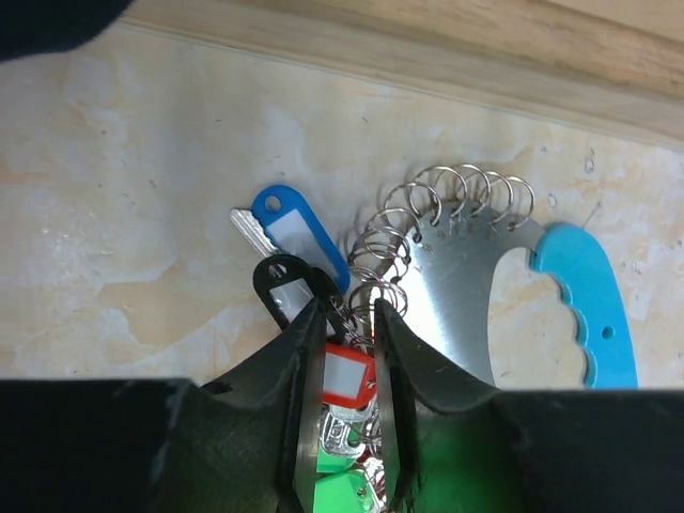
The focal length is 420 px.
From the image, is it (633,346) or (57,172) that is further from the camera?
(633,346)

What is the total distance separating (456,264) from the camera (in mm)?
175

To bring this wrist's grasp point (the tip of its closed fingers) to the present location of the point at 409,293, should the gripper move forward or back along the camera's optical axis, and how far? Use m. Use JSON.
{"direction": "forward", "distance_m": 0.023}

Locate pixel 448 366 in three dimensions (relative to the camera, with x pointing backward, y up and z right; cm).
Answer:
(-8.9, -2.3, 2.1)

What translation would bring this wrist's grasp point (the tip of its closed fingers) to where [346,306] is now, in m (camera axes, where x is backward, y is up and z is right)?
(-0.015, 0.000, -0.001)

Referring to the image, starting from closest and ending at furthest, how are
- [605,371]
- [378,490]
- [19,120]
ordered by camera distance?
[19,120], [378,490], [605,371]

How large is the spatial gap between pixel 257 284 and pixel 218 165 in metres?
0.045

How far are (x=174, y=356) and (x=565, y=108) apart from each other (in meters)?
0.174

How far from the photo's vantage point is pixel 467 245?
0.175 meters

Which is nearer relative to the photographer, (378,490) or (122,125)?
(122,125)

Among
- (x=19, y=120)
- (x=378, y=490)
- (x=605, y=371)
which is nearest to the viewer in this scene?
(x=19, y=120)

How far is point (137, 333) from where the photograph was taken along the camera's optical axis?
0.495 feet

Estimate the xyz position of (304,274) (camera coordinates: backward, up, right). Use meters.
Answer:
(-0.153, -0.006, -0.016)

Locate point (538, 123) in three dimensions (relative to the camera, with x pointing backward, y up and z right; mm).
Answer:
(-176, 57, 81)

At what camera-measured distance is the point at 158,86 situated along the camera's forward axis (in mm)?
141

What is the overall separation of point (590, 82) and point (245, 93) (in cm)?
11.4

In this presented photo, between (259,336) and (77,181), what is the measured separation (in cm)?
8.3

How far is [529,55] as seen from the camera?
11.7cm

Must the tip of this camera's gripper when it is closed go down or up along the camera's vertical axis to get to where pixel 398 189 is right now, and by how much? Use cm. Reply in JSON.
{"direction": "up", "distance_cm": 4.6}

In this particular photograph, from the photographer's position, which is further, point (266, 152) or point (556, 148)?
point (556, 148)

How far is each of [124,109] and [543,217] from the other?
0.171 m

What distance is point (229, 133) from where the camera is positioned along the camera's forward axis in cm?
14.9

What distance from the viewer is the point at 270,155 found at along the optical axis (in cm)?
15.3

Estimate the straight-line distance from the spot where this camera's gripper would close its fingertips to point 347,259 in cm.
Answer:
2.3

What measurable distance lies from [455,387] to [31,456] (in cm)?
6.2

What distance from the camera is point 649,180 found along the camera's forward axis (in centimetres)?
19.3

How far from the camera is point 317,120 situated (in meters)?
0.155
